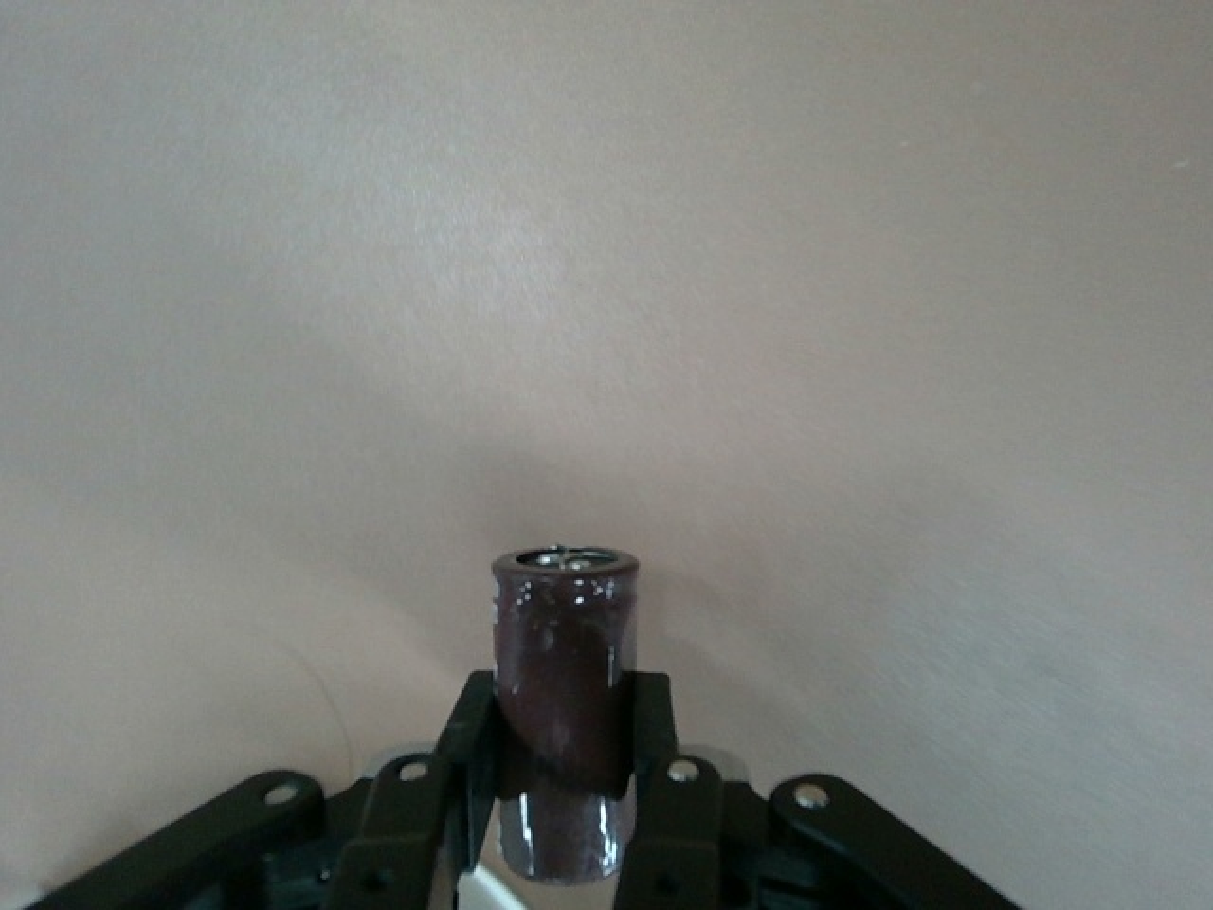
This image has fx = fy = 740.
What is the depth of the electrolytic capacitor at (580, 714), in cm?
14.7
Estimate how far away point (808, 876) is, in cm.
10.3
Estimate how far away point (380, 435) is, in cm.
20.1
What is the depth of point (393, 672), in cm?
20.7
